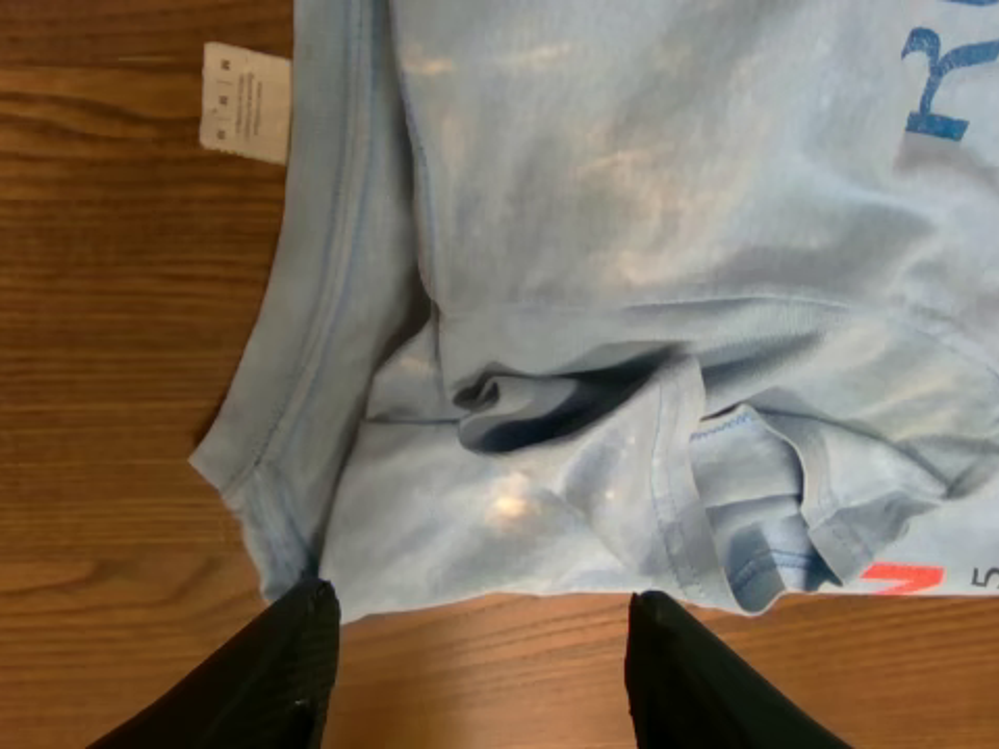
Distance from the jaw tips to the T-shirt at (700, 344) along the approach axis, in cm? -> That'd be 12cm.
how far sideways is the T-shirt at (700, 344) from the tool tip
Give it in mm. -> Looks like 66mm to the right.
